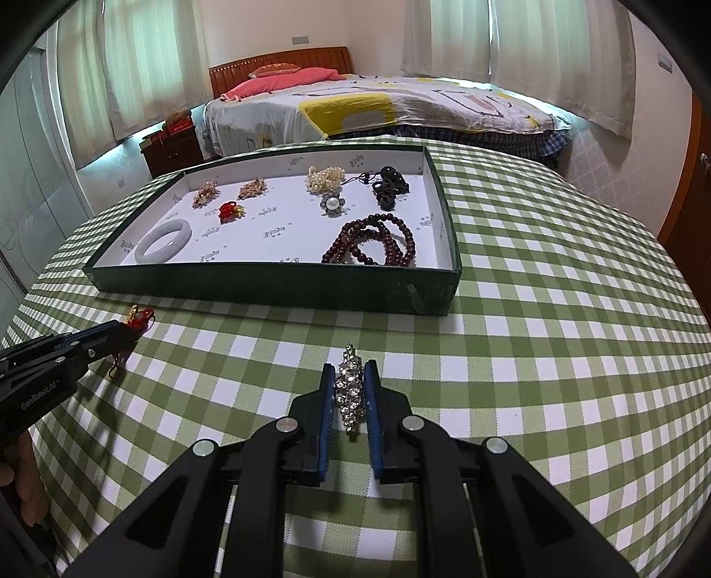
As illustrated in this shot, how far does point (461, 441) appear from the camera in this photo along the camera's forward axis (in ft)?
0.239

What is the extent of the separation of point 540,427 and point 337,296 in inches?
5.06

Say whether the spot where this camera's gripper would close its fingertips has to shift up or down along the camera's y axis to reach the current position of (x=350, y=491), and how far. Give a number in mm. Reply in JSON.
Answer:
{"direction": "down", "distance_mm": 40}

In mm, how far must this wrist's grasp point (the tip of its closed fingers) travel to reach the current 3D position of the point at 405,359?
30

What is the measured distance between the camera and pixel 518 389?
11.4cm

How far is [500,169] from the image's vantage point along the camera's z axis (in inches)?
11.16

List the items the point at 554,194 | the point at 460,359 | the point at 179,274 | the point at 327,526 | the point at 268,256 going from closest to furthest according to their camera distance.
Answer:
the point at 327,526 → the point at 460,359 → the point at 179,274 → the point at 268,256 → the point at 554,194

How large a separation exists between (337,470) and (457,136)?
818 mm

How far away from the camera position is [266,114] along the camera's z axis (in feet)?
1.792

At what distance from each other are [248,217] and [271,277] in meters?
0.132

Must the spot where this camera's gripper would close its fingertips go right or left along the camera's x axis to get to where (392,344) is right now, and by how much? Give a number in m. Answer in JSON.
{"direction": "right", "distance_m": 0.022}

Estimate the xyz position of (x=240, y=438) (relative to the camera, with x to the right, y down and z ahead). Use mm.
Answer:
(-51, 63, 111)

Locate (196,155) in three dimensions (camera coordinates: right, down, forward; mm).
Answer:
(-1169, -1157, 1636)

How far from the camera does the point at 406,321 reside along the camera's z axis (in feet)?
0.488

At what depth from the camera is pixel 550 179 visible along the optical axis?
0.337m

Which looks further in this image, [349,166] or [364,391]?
[349,166]

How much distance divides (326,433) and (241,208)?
0.774ft

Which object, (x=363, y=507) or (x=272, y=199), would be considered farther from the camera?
(x=272, y=199)

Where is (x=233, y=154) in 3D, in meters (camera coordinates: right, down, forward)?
(-0.549, -0.720, 1.077)

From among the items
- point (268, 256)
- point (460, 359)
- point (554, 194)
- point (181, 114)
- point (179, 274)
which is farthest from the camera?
point (181, 114)

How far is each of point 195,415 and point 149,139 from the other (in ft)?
7.350

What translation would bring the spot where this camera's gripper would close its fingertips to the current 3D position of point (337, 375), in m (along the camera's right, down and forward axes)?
(-0.006, -0.003, 0.000)

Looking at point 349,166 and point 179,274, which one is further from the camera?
point 349,166

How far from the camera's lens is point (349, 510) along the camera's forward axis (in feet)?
0.289

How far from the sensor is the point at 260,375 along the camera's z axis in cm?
13.3

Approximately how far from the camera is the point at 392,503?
0.291ft

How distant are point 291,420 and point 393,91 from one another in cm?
81.5
